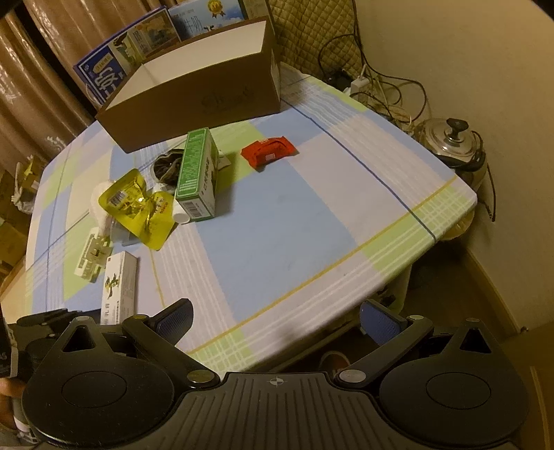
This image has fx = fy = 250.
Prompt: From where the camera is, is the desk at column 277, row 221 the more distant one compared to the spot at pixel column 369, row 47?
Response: Nope.

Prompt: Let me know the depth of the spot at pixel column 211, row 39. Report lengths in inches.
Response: 17.7

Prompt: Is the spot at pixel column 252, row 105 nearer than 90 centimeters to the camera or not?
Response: Yep.

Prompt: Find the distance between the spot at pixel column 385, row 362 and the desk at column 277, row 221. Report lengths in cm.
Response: 24.5

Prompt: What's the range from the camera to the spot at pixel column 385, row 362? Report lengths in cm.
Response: 6.2

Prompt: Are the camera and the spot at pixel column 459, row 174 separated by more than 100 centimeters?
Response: Nope.

